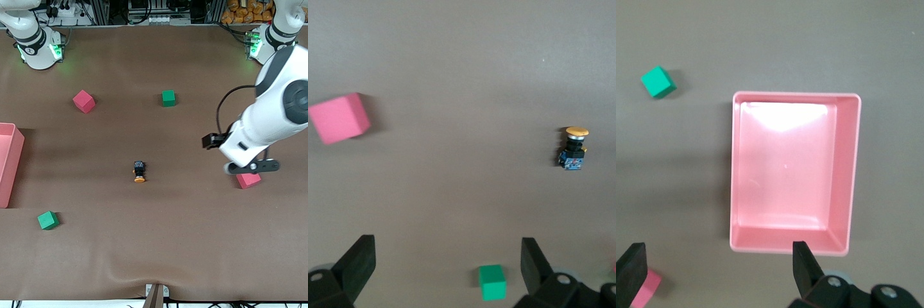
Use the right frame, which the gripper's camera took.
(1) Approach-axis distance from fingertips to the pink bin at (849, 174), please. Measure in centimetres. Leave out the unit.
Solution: 33.5
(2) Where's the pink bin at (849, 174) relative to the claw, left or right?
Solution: right
